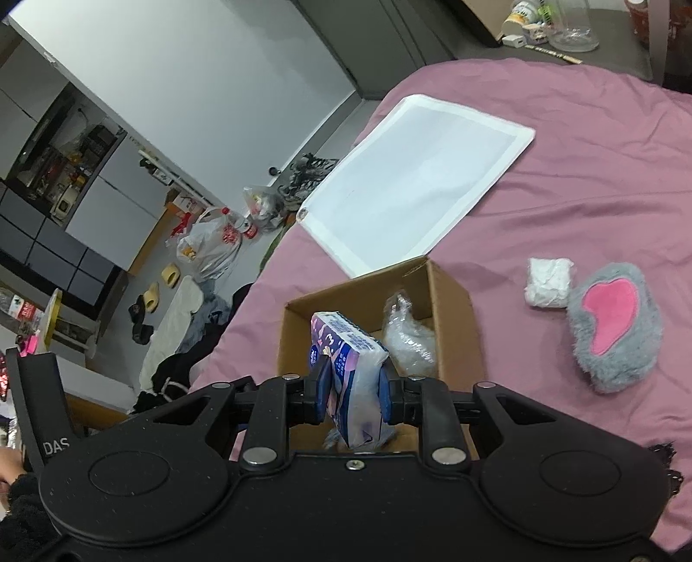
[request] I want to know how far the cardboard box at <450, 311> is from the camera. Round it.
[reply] The depth is 22 cm.
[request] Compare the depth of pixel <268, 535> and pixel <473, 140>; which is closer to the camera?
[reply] Going with pixel <268, 535>.
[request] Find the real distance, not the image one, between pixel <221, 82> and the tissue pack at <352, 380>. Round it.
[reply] Estimated: 140 cm.
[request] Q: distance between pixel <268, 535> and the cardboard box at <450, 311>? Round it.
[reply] roughly 20 cm
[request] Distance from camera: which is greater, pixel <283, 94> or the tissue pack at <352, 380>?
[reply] The more distant is pixel <283, 94>.
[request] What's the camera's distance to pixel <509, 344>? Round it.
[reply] 25 cm, roughly.
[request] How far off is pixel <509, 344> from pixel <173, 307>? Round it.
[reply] ~167 cm
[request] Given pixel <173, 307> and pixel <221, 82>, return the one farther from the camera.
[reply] I think pixel <173, 307>.
